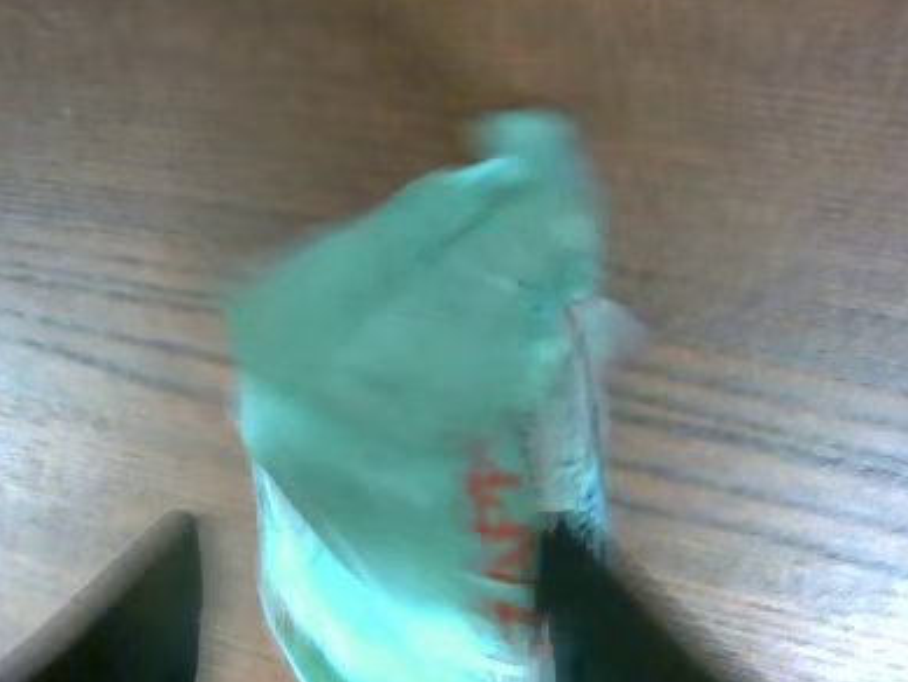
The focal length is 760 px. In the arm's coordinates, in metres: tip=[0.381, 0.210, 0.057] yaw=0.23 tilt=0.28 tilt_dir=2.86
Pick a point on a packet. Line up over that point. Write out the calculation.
Packet: pixel (428, 335)
Going straight down, the gripper lands at: (426, 392)
Offset right in the picture ≈ -0.001 m
Offset up in the picture ≈ 0.009 m
Picture right, in the arm's axes = (cos(yaw), sin(yaw)) = (cos(0.23), sin(0.23)) = (0.974, 0.228)
Picture up, in the arm's axes = (-sin(yaw), cos(yaw)) = (-0.228, 0.974)
Move = offset right × picture right + offset up × picture up = -0.001 × (0.974, 0.228) + 0.009 × (-0.228, 0.974) = (-0.003, 0.009) m
Target = tip + move = (0.381, 0.210) + (-0.003, 0.009) = (0.378, 0.219) m
Length of the move = √((-0.003)² + 0.009²) = 0.009 m
Lined up already (within 0.02 m)? 0.009 < 0.02, so yes
